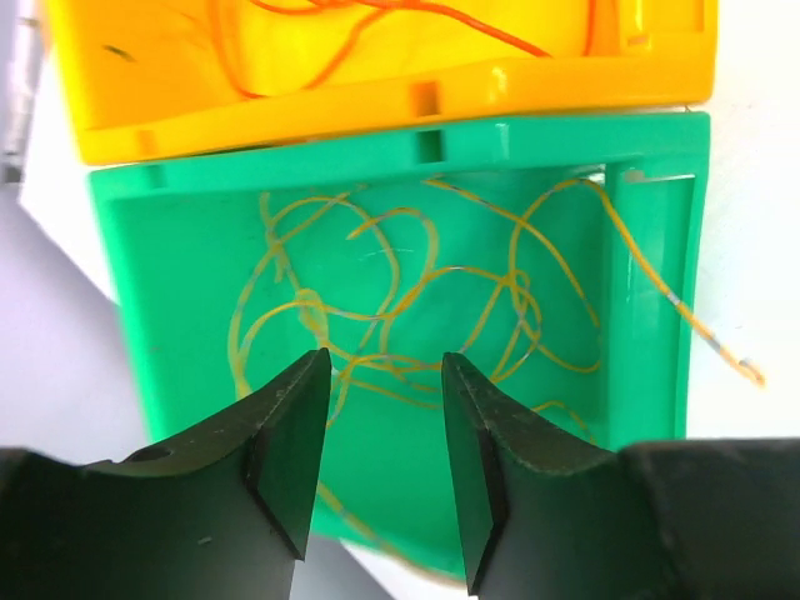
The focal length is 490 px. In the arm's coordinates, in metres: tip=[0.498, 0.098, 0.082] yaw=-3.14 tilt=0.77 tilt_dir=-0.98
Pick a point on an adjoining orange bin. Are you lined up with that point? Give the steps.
Adjoining orange bin: at (170, 78)
Where the gripper would land, going straight down: (456, 314)
Error right in the picture ≈ -0.089 m
Error up in the picture ≈ 0.088 m
Picture right, in the arm's axes = (cos(yaw), sin(yaw)) = (cos(-3.14), sin(-3.14)) = (-1.000, -0.002)
Picture up, in the arm's axes = (-sin(yaw), cos(yaw)) = (0.002, -1.000)
Move = error right · picture right + error up · picture up = -0.089 · (-1.000, -0.002) + 0.088 · (0.002, -1.000) = (0.089, -0.088) m
Goal = tip + move = (0.498, 0.098) + (0.089, -0.088) = (0.587, 0.010) m
Distance to move = √(0.089² + (-0.088)²) = 0.125 m
Lined up (within 0.02 m)? 0.125 ≥ 0.02, so no
